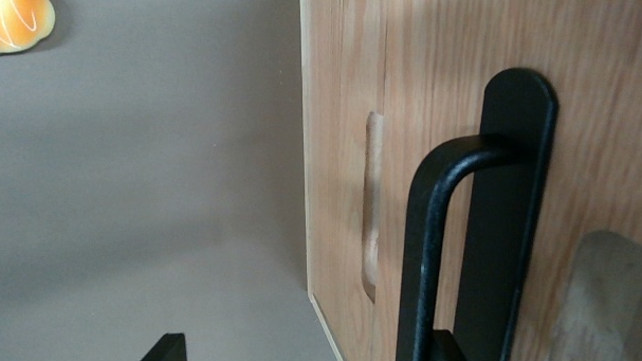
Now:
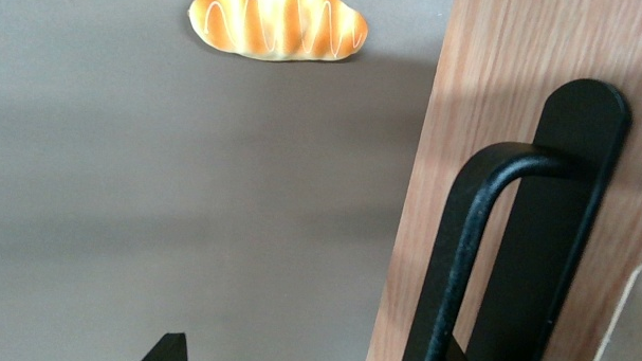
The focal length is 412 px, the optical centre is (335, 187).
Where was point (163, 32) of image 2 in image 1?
out of view
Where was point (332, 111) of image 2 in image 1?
[58, 108]
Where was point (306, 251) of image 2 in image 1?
[94, 264]
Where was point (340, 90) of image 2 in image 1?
[57, 82]
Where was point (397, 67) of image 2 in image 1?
[122, 41]
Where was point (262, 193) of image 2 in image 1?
[9, 215]
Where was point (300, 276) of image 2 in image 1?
[100, 291]
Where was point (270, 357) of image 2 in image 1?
out of view
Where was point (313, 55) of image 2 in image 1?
out of view
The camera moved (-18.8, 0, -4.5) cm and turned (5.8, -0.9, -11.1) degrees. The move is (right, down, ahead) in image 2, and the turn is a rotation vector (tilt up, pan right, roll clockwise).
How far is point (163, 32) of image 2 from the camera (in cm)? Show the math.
Match in image 1: out of view, so can't triangulate
Depth ≈ 30.7 cm
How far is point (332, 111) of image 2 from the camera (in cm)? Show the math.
Match in image 1: (58, 108)
Lens distortion: small
Without the rotation = (58, 108) rotated by (-5.8, 0.9, 11.1) degrees = (88, 101)
Shift in x = 88 - 332 = -244 px
Pixels from centre = 88 - 335 = -247 px
Depth = (focal length * move right - pixels from centre * move ahead) / shift = (412 * (-18.8) - (-247) * (-4.5)) / (-244) = (-7745.6 - 1111.5) / (-244) = -8857.1 / (-244) = 36.3 cm
